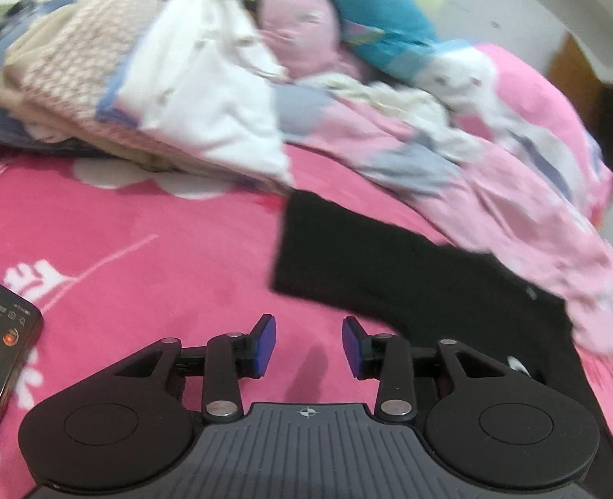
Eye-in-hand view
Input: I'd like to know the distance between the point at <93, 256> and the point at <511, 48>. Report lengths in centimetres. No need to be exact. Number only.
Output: 280
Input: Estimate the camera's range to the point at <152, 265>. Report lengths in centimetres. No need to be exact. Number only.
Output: 18
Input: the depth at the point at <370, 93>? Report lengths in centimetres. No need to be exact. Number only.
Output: 58
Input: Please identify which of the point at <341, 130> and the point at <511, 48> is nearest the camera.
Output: point at <341, 130>
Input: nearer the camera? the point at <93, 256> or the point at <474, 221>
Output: point at <93, 256>
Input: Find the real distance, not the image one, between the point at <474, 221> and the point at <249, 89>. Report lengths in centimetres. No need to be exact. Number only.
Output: 38
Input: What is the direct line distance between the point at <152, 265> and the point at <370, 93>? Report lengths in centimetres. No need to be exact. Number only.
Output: 59
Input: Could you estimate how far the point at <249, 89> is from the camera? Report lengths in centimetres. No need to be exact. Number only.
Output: 29
